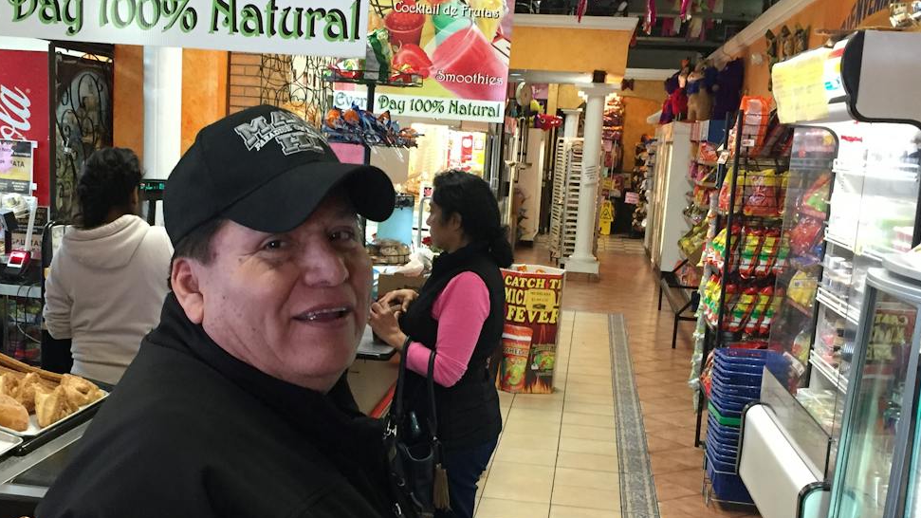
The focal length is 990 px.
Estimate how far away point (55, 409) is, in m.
3.029
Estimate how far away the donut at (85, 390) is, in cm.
318.2
